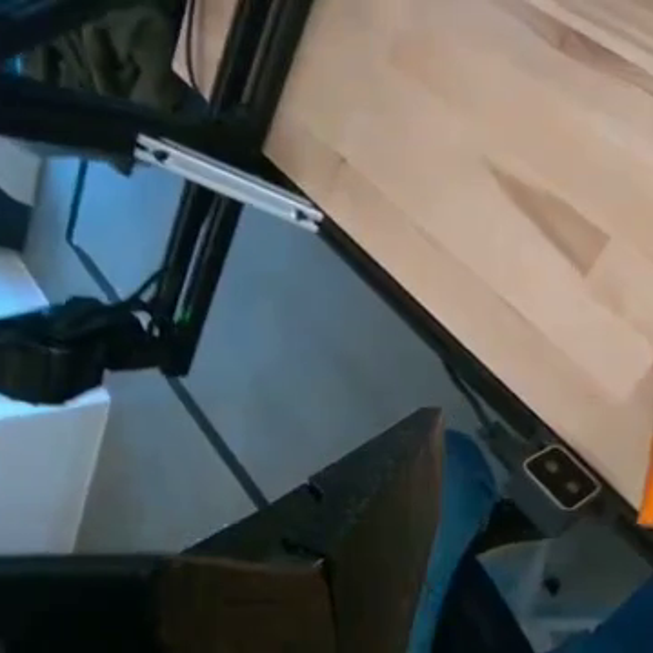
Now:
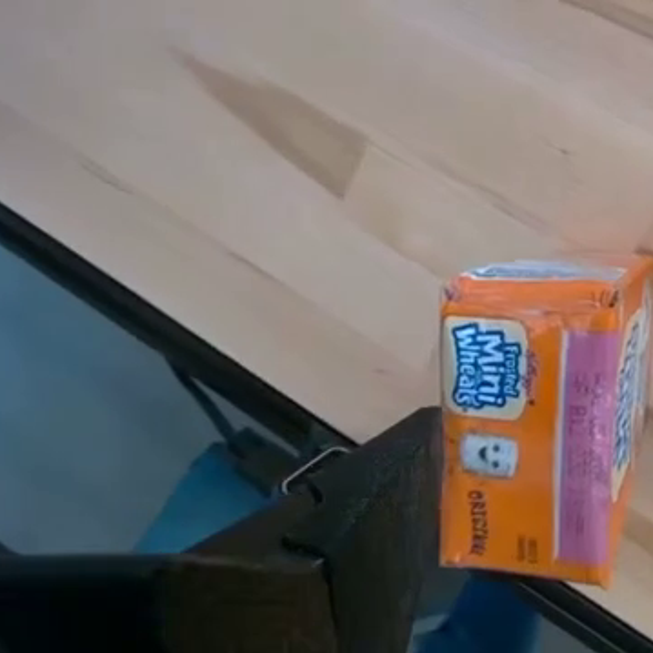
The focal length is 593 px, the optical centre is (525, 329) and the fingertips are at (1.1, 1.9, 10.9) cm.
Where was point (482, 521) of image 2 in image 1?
out of view
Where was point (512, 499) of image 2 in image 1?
out of view
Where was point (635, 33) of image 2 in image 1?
out of view
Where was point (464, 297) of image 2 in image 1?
out of view
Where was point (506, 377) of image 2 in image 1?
out of view
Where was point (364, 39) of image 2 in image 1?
[618, 172]
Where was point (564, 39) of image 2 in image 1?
out of view
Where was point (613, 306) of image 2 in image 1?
out of view
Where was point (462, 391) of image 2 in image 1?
out of view
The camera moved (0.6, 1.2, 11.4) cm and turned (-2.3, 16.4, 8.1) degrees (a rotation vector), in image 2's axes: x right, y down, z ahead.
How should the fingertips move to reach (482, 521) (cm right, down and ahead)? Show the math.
Match in image 1: out of view, so can't triangulate
Depth by eye: about 13.9 cm
Right of the camera = (x - centre x) * depth / focal length = (482 - 525) * 13.9 / 593 = -1.0 cm
Down from the camera = (y - centre y) * depth / focal length = (521 - 329) * 13.9 / 593 = 4.5 cm
From the fingertips = (right, down, depth) - fingertips = (-1.0, 4.5, 13.9) - (1.1, 1.9, 10.9) = (-2.1, 2.6, 3.0) cm
Is that point where the fingertips would close? no
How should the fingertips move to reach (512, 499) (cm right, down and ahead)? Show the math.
Match in image 1: out of view, so can't triangulate
Depth by eye: about 13.5 cm
Right of the camera = (x - centre x) * depth / focal length = (512 - 525) * 13.5 / 593 = -0.3 cm
Down from the camera = (y - centre y) * depth / focal length = (499 - 329) * 13.5 / 593 = 3.9 cm
From the fingertips = (right, down, depth) - fingertips = (-0.3, 3.9, 13.5) - (1.1, 1.9, 10.9) = (-1.4, 2.0, 2.6) cm
Is that point where the fingertips would close? no
